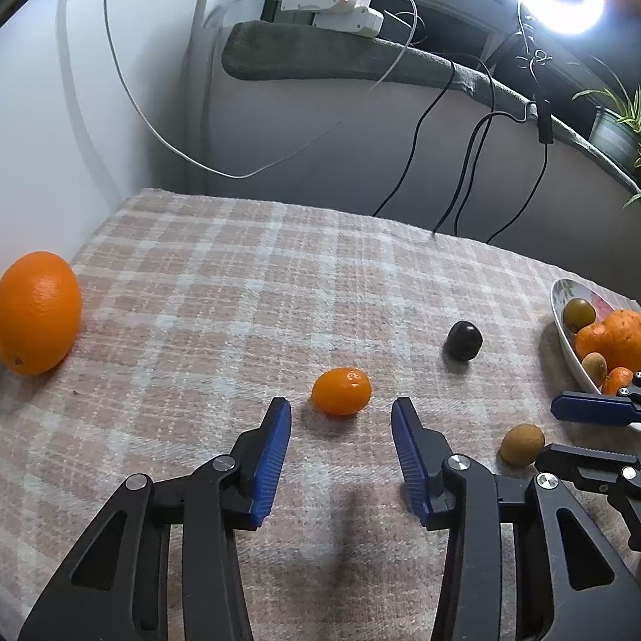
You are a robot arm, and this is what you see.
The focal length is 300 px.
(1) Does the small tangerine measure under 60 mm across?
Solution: Yes.
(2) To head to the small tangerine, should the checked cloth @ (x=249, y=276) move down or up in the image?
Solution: Down.
